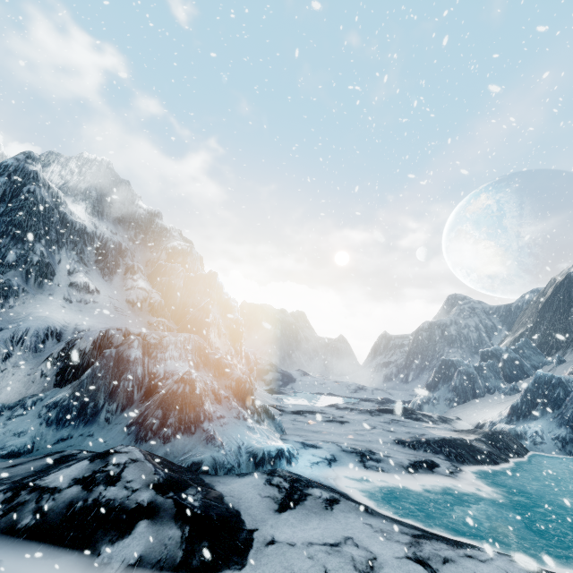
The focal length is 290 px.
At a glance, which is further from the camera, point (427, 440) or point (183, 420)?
point (427, 440)

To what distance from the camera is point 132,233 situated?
37.3 m

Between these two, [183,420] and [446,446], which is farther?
[446,446]

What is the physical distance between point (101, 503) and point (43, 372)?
9.68 meters

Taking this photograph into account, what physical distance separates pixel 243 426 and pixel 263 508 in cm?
651

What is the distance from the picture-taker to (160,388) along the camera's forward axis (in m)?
13.3

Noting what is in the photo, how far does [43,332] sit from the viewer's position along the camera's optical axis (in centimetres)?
1531

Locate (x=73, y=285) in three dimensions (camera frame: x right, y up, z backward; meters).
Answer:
(-16.95, 0.11, -22.84)

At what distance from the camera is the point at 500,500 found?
36.7 feet

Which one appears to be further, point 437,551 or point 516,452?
point 516,452

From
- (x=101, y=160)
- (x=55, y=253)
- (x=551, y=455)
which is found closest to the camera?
(x=551, y=455)

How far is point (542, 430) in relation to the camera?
22422 mm

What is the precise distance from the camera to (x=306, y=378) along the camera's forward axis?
215 ft

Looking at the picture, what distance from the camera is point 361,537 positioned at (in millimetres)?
6695

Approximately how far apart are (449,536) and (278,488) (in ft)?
16.0

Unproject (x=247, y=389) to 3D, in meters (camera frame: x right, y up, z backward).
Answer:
(-2.22, -5.83, -16.30)

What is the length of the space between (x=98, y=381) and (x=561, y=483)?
23390 millimetres

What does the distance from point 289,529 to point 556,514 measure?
11113mm

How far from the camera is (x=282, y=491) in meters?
8.15

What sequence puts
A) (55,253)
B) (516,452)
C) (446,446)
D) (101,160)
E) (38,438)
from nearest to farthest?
1. (38,438)
2. (446,446)
3. (516,452)
4. (55,253)
5. (101,160)

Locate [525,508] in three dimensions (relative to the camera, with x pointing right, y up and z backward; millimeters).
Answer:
(9065, -8387, -10844)

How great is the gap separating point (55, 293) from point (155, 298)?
8.14m

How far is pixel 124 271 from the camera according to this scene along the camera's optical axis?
29.9m
